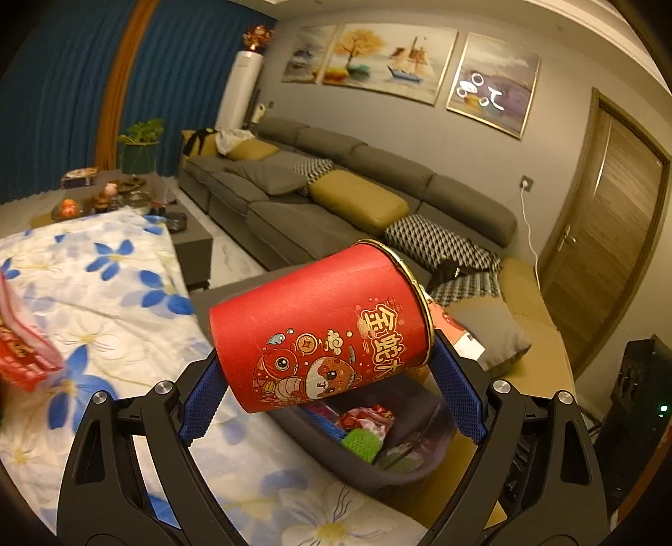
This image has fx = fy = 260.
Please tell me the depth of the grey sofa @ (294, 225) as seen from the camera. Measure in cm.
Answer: From the viewpoint of this photo, the grey sofa @ (294, 225) is 125.4 cm away.
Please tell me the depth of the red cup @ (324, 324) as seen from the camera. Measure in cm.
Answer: From the viewpoint of this photo, the red cup @ (324, 324) is 9.4 cm away.
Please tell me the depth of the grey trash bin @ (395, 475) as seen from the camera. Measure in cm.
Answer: From the viewpoint of this photo, the grey trash bin @ (395, 475) is 11.0 cm away.
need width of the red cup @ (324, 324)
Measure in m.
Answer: A gripper closing on the red cup @ (324, 324) needs an opening of about 0.056 m.
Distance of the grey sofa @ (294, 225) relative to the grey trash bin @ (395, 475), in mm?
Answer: The estimated distance from the grey sofa @ (294, 225) to the grey trash bin @ (395, 475) is 1213 mm.
